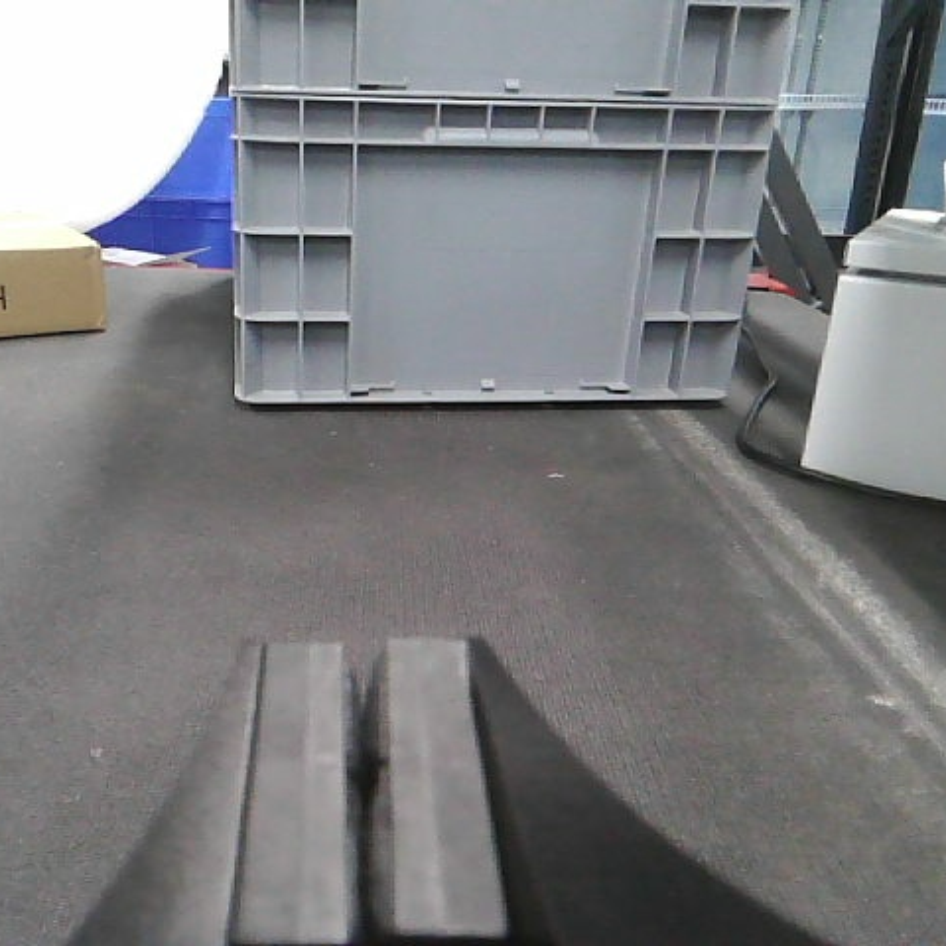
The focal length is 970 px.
| the large grey plastic crate breadth | 9 in |
| est. length of the large grey plastic crate | 15 in |
| the large grey plastic crate depth | 28 in |
| distance camera to the white container | 23 in |
